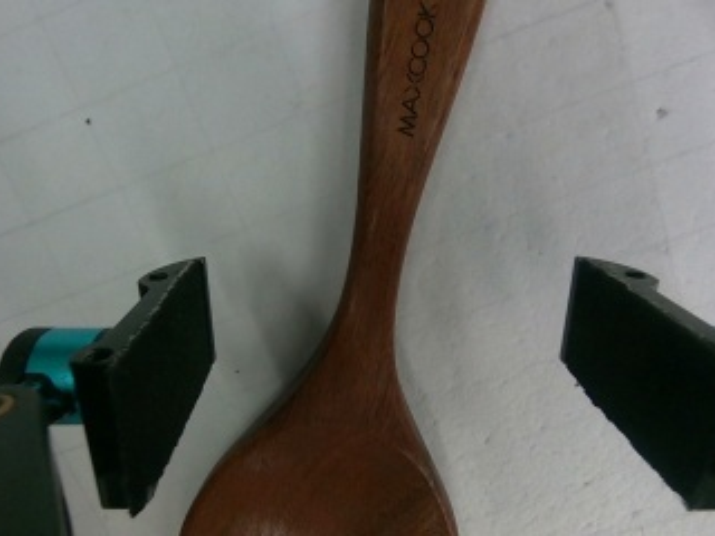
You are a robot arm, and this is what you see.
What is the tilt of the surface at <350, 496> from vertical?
87°

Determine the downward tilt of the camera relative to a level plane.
77°

